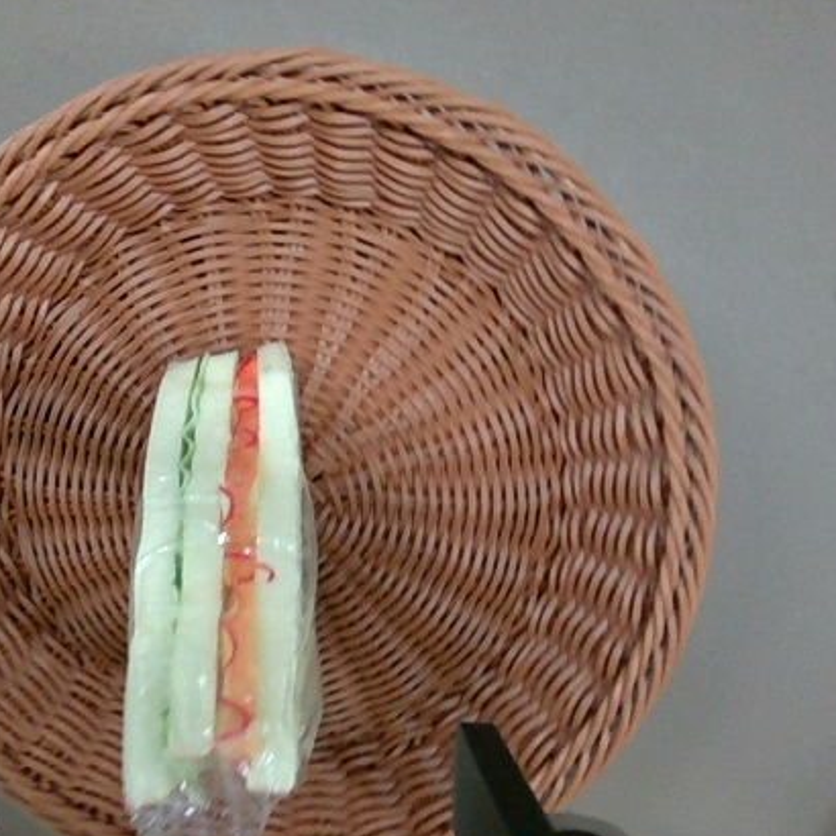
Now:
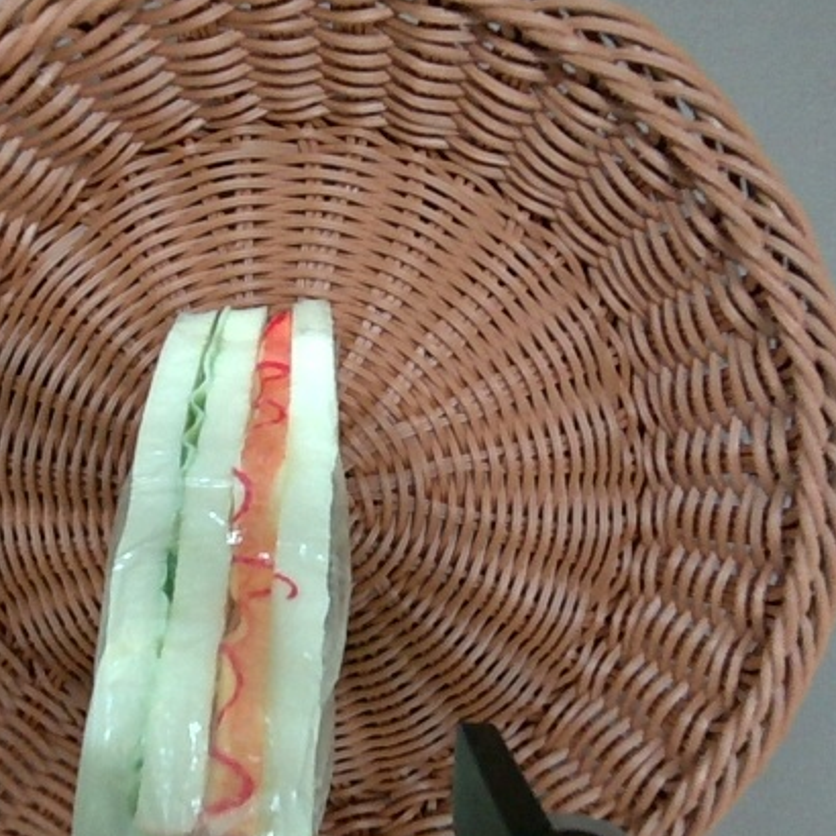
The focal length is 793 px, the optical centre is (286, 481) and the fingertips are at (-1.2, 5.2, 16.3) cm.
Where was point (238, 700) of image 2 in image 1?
[235, 659]
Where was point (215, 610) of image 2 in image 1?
[213, 594]
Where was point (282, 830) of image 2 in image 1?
[273, 749]
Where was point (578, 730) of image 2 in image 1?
[528, 668]
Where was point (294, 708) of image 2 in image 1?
[276, 661]
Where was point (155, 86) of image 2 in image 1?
[132, 187]
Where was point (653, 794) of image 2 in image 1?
[584, 711]
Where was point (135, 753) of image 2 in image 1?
[163, 703]
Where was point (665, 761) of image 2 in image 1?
[592, 685]
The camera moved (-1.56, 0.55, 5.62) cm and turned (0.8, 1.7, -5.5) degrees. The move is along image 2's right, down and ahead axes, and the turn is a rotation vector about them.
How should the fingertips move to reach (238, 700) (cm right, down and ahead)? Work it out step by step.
Match in image 1: (235, 659)
Lens distortion: small
Corrected for the turn = (235, 659) rotated by (-0.8, -1.7, 5.5) degrees = (194, 664)
Disparity in x = 194 - 238 = -44 px
Pixels from centre = 194 - 286 = -92 px
Depth = (focal length * move right - pixels from centre * move ahead) / disparity = (793 * (-1.56) - (-92) * 5.62) / (-44) = (-1237.08 - (-517.04)) / (-44) = -720.04 / (-44) = 16.4 cm
Right of the camera = (x - centre x) * depth / focal length = (238 - 286) * 16.4 / 793 = -1.0 cm
Down from the camera = (y - centre y) * depth / focal length = (700 - 481) * 16.4 / 793 = 4.5 cm
From the fingertips = (right, down, depth) - fingertips = (-1.0, 4.5, 16.4) - (-1.2, 5.2, 16.3) = (0.2, -0.7, 0.1) cm
Is that point where the fingertips would close? yes
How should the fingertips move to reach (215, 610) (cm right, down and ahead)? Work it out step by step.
Match in image 1: (213, 594)
Lens distortion: small
Corrected for the turn = (213, 594) rotated by (-0.8, -1.7, 5.5) degrees = (178, 597)
Disparity in x = 178 - 215 = -37 px
Pixels from centre = 178 - 286 = -108 px
Depth = (focal length * move right - pixels from centre * move ahead) / disparity = (793 * (-1.56) - (-108) * 5.62) / (-37) = (-1237.08 - (-606.96)) / (-37) = -630.12 / (-37) = 17.0 cm
Right of the camera = (x - centre x) * depth / focal length = (215 - 286) * 17.0 / 793 = -1.5 cm
Down from the camera = (y - centre y) * depth / focal length = (610 - 481) * 17.0 / 793 = 2.8 cm
From the fingertips = (right, down, depth) - fingertips = (-1.5, 2.8, 17.0) - (-1.2, 5.2, 16.3) = (-0.3, -2.4, 0.7) cm
Is that point where the fingertips would close? no
